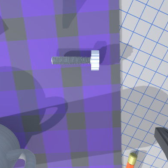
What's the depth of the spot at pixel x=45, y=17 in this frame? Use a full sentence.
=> The distance from the camera to the spot at pixel x=45, y=17 is 165 millimeters.
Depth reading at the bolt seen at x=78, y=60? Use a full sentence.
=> The distance between the lens and the bolt seen at x=78, y=60 is 163 millimeters.
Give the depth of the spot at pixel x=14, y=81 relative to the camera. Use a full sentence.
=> Looking through the camera, the spot at pixel x=14, y=81 is about 184 millimeters away.
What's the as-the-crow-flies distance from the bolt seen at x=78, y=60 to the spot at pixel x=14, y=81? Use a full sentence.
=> The bolt seen at x=78, y=60 and the spot at pixel x=14, y=81 sit about 76 millimeters from each other.
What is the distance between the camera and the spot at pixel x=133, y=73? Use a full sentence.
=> From the lens, the spot at pixel x=133, y=73 is about 178 millimeters away.
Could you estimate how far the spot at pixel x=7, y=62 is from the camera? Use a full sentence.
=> The spot at pixel x=7, y=62 is at a depth of 178 millimeters.
